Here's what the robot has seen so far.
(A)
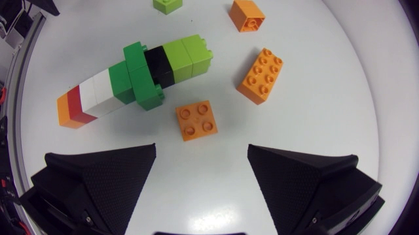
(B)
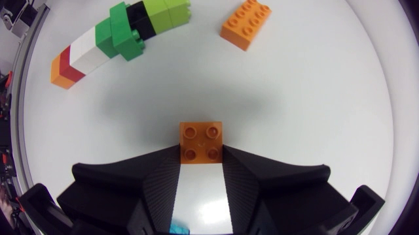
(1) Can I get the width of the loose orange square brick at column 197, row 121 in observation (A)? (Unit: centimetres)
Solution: roughly 3.2 cm
